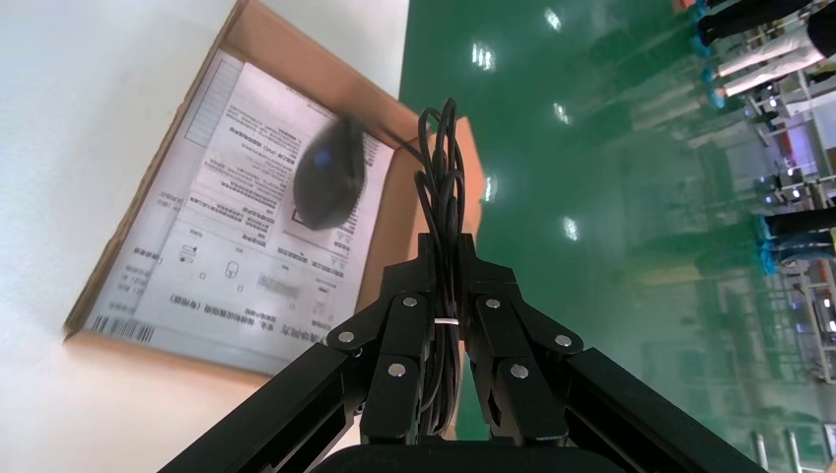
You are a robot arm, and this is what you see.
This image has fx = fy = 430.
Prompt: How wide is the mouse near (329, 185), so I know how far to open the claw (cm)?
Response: I'd estimate 5.3 cm.

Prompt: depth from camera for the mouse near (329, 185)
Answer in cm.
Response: It's about 31.9 cm away.

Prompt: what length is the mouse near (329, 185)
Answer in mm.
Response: It's about 84 mm long.

